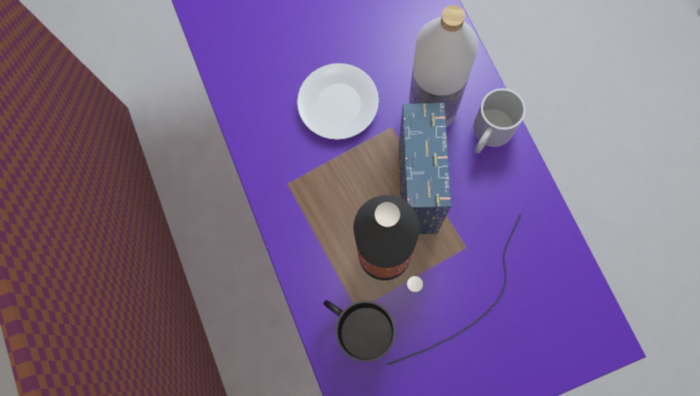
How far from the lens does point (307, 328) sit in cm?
101.6

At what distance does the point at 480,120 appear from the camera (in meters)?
1.026

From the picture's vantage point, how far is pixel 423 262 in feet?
3.392

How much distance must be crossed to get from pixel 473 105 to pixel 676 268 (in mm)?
923

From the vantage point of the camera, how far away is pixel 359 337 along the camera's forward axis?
1004mm

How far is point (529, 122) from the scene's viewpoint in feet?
5.791

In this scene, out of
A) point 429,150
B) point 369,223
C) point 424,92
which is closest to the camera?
point 369,223

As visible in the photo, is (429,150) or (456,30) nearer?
(456,30)

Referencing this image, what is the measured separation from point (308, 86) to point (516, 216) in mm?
430

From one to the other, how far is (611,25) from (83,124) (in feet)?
4.866

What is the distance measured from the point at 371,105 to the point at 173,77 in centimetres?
96.6

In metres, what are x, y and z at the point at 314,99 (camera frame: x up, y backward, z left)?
(0.177, -1.108, 0.063)

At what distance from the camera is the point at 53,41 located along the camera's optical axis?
1.386 metres

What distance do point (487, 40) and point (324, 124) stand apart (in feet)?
3.056

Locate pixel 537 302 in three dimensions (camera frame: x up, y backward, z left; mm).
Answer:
(-171, -1010, -308)

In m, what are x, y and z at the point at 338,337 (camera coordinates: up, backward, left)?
(-0.204, -0.899, 0.017)

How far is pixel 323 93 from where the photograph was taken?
3.650ft

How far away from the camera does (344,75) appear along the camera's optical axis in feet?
3.646

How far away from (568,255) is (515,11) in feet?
3.486

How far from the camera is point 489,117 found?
42.82 inches

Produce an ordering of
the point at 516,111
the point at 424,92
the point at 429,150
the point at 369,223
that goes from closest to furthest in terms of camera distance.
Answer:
1. the point at 369,223
2. the point at 429,150
3. the point at 424,92
4. the point at 516,111

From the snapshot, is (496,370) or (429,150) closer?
(429,150)
